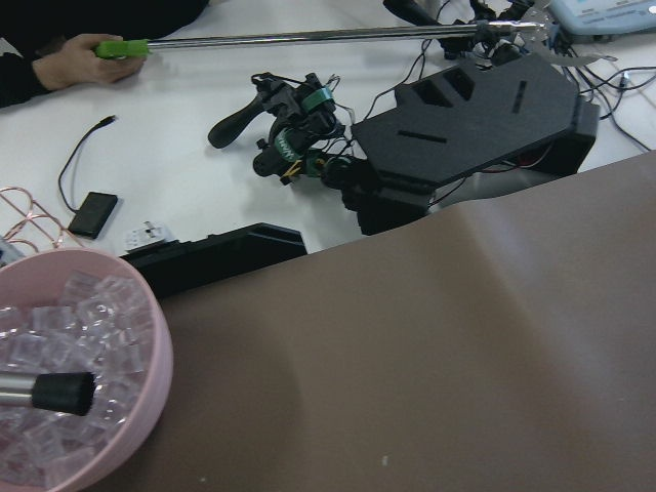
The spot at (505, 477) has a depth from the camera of 353 mm.
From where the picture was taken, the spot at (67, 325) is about 399 mm away.
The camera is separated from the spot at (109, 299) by 399 mm.
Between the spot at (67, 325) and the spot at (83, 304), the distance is 21 mm.
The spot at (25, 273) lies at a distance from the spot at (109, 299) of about 80 mm.
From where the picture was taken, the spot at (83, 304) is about 404 mm away.
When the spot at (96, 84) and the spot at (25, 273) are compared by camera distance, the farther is the spot at (96, 84).
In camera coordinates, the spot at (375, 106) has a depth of 727 mm.
